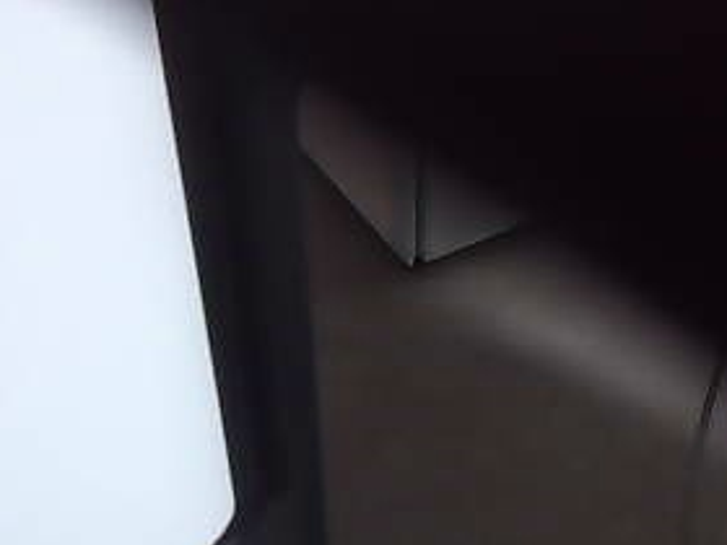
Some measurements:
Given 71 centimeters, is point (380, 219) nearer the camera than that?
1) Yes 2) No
2)
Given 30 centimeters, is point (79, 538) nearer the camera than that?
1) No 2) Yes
1)
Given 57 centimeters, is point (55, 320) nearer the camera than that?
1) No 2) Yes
2)
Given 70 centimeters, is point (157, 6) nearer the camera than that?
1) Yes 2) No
1)
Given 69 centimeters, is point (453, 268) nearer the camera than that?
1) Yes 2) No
2)
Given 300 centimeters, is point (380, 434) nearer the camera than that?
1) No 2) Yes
2)
